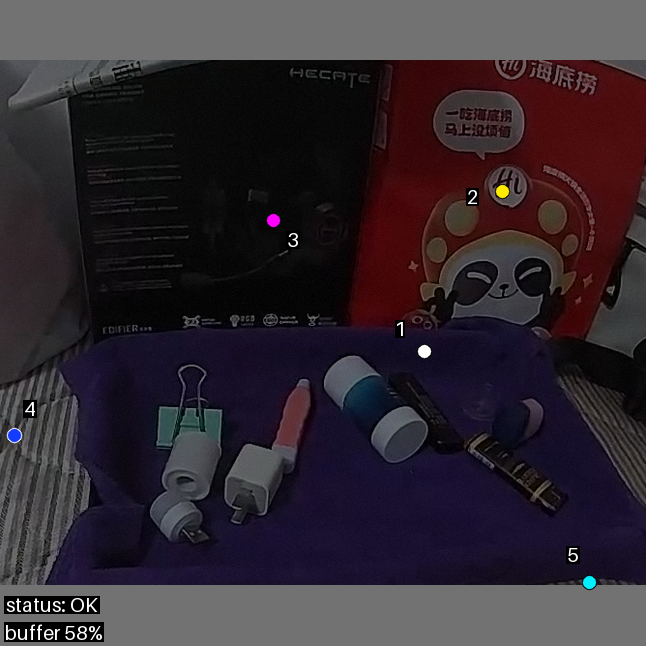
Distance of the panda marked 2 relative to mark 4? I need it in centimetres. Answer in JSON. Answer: {"estimate_cm": 40.4}
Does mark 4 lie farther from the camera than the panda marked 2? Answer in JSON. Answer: {"estimate": false}
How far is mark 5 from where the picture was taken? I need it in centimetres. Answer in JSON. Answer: {"estimate_cm": 31.7}
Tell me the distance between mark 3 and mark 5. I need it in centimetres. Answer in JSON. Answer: {"estimate_cm": 33.1}
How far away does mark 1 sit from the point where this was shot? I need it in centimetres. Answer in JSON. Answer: {"estimate_cm": 46.1}
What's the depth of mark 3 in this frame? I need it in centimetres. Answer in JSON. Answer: {"estimate_cm": 44.1}
